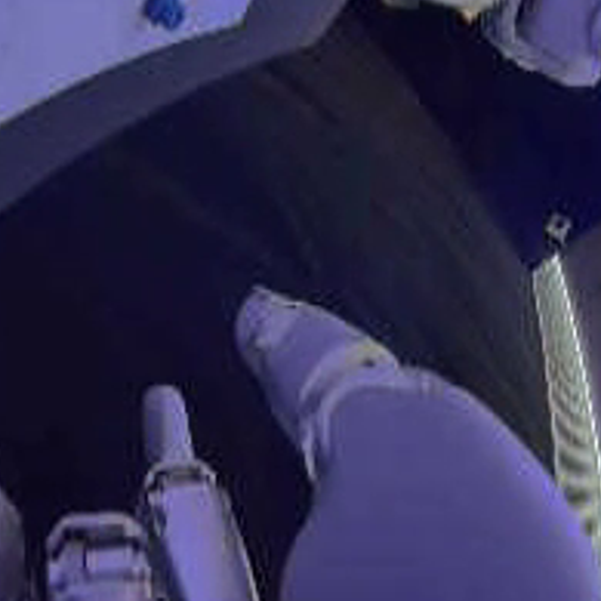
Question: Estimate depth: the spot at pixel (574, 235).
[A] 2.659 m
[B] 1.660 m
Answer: A

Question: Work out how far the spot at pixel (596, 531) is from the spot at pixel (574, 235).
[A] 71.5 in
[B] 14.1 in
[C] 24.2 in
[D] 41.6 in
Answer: A

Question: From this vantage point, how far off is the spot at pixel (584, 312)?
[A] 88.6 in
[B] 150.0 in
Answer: A

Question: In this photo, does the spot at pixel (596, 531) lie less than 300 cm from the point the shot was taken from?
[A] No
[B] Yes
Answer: B

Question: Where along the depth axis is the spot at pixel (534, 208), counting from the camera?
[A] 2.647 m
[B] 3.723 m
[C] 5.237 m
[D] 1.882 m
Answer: A

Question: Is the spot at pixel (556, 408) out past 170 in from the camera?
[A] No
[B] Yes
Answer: A

